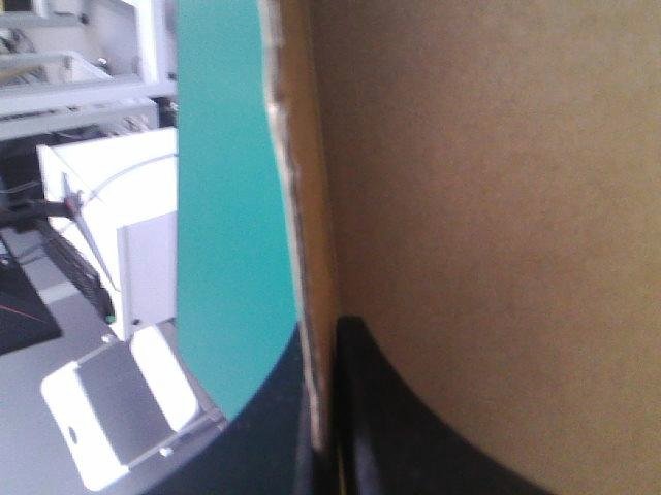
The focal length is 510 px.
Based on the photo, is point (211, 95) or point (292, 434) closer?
point (292, 434)

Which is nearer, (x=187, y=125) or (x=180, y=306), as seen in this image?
(x=187, y=125)

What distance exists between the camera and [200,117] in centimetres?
47.2

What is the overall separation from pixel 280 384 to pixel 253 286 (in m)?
0.411

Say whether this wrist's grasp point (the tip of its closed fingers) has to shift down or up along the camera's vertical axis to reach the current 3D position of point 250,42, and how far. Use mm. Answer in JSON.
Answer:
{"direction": "up", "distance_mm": 168}

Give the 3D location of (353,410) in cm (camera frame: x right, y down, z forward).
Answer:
(0.4, 2.9, 8.0)

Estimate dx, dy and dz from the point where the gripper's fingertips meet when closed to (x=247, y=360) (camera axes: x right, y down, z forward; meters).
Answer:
(-0.085, 0.116, 0.423)

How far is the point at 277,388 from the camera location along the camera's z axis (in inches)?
3.37

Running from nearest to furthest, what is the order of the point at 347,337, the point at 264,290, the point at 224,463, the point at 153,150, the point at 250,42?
the point at 224,463
the point at 347,337
the point at 250,42
the point at 264,290
the point at 153,150

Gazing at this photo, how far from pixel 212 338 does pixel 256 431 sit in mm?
542

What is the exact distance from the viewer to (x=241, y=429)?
7.3cm

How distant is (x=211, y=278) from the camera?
0.552 meters

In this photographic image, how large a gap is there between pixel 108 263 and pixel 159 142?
39.6 centimetres

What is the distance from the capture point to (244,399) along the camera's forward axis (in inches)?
22.54

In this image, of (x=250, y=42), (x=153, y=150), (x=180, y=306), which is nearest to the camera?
(x=250, y=42)

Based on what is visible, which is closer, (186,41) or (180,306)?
(186,41)

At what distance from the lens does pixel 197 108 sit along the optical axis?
18.62 inches

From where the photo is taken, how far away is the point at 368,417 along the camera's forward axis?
7.7 centimetres

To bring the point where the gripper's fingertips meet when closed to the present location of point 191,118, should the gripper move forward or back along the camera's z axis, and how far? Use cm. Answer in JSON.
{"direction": "forward", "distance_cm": 36.6}

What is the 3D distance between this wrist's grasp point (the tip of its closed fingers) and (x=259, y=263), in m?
0.358

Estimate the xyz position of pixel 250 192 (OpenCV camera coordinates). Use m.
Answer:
(-0.067, -0.027, 0.451)

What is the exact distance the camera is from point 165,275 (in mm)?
1362

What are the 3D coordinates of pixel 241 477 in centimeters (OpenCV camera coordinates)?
(-1.0, 3.0, 6.1)

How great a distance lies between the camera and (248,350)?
0.534 m

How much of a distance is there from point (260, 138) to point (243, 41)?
0.246 feet

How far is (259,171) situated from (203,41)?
12.0 cm

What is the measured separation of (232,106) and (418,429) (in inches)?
15.40
